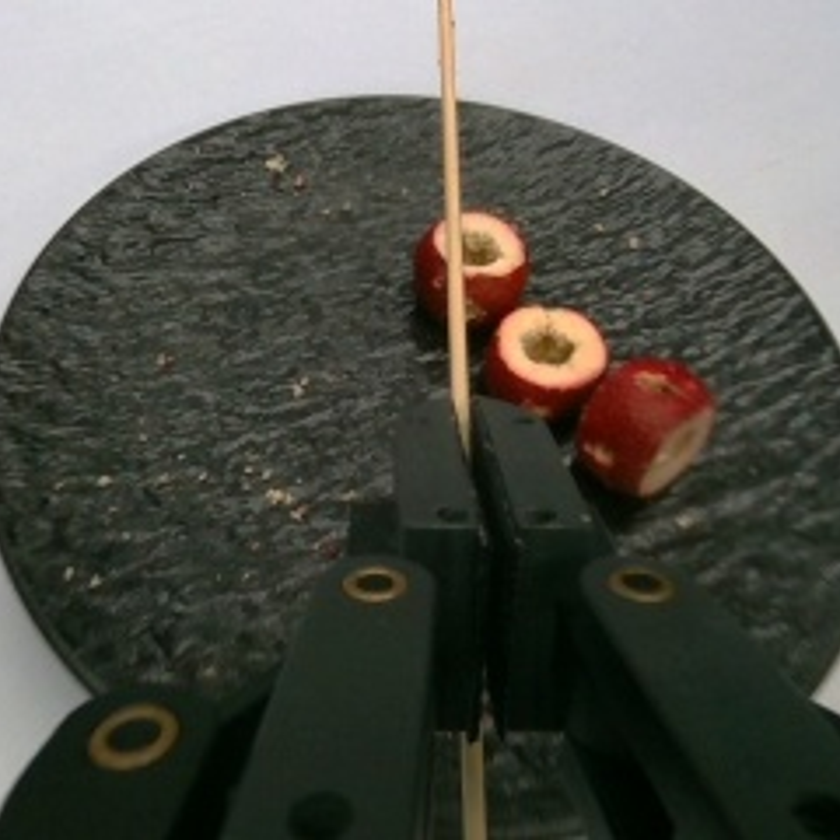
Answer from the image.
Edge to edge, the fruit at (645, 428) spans 3.1 centimeters.
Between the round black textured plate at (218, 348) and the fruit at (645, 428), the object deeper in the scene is the round black textured plate.
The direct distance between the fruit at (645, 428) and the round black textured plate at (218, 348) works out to 10.4 centimeters.
